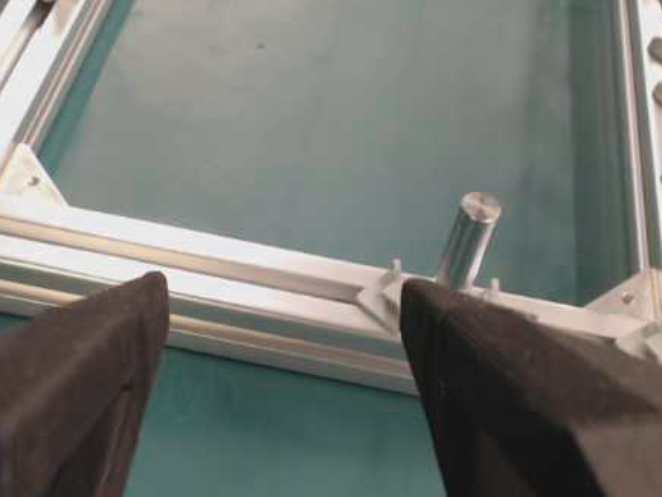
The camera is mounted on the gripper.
How far is point <84, 223> from where the picture was taken? 33.3 cm.
How far away from the viewer does point <458, 282> sit? 30.8 cm.
Find the real distance, not the image one, between point <281, 125> and point <357, 75>. 5.2 cm.
